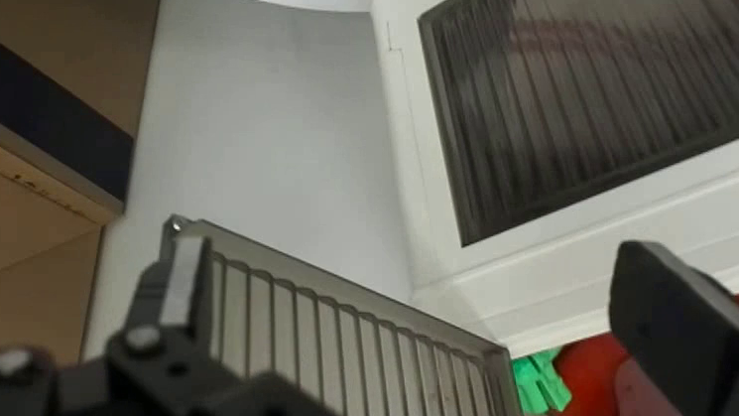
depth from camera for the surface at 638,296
159 mm
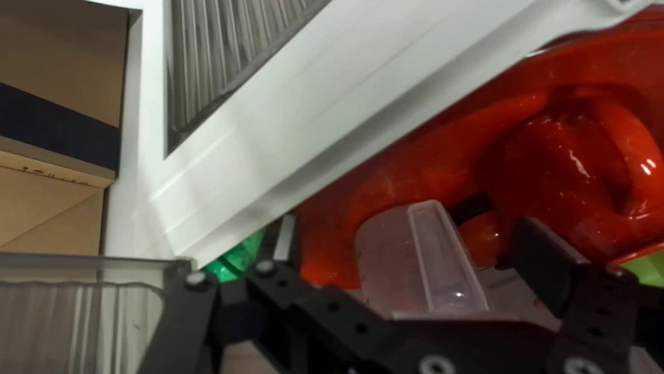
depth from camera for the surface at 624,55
146 mm
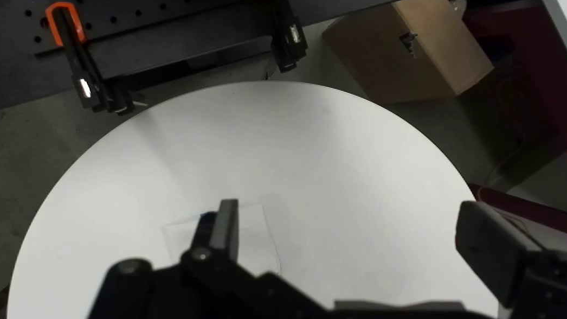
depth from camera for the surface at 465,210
157 mm
